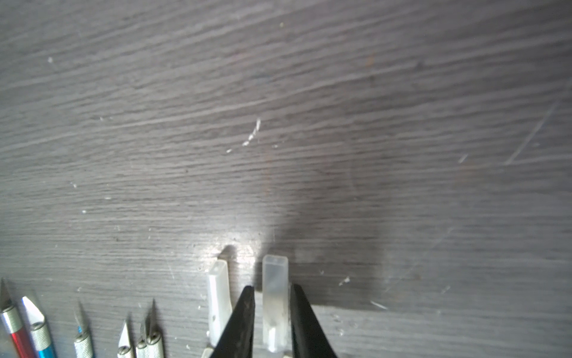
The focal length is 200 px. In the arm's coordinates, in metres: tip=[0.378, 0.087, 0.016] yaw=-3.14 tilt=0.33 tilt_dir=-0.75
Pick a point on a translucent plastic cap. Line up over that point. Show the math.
Translucent plastic cap: at (274, 272)
Going straight down, the gripper lands at: (278, 293)
Offset right in the picture ≈ -0.002 m
Offset up in the picture ≈ 0.011 m
Picture right, in the arm's axes = (cos(yaw), sin(yaw)) = (cos(-3.14), sin(-3.14)) = (-1.000, -0.002)
Picture up, in the arm's axes = (-sin(yaw), cos(yaw)) = (0.002, -1.000)
Move = offset right * picture right + offset up * picture up = -0.002 * (-1.000, -0.002) + 0.011 * (0.002, -1.000) = (0.002, -0.011) m
Target = tip + move = (0.378, 0.087) + (0.002, -0.011) = (0.380, 0.076) m
Distance to move = sqrt(0.002^2 + (-0.011)^2) = 0.011 m
Lined up to begin with (within 0.02 m)? 0.011 < 0.02, so yes
